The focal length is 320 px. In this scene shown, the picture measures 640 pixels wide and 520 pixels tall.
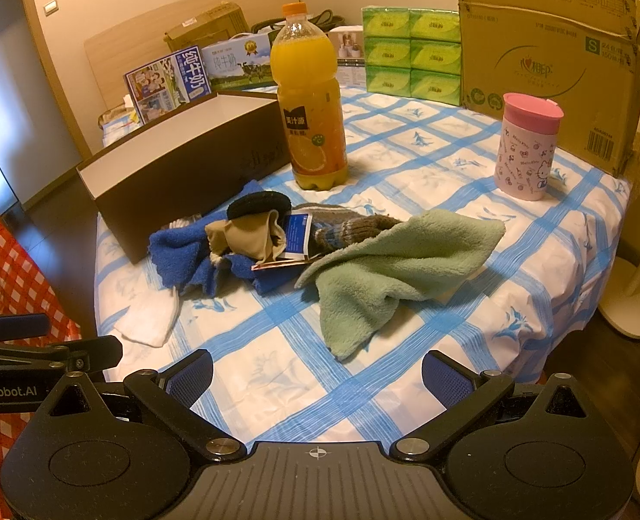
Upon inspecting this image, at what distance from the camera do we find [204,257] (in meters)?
0.37

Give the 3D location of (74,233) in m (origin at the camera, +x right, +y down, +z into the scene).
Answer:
(-1.661, -0.201, 1.732)

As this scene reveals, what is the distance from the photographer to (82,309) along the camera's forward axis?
123.8 centimetres

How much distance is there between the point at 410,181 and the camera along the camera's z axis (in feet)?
1.49

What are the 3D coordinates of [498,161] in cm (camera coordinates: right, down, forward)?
(26.6, -15.1, 41.7)

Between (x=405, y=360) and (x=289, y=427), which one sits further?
(x=405, y=360)

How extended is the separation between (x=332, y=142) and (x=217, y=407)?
0.36 meters

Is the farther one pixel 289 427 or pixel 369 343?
pixel 369 343

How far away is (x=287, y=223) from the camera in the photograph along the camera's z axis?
342 mm

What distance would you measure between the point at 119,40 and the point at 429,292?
77.22 inches

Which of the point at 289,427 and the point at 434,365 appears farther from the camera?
the point at 289,427

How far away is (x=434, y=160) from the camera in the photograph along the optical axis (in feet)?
1.65

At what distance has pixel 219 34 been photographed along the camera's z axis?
135.3 centimetres

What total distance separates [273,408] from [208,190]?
1.101 feet

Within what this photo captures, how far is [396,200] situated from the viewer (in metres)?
0.43

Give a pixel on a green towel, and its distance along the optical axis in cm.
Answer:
(396, 262), 27.8 cm

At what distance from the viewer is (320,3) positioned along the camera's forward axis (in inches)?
59.96

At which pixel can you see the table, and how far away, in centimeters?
(405, 119), 64.0 centimeters

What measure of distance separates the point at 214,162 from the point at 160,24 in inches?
63.78
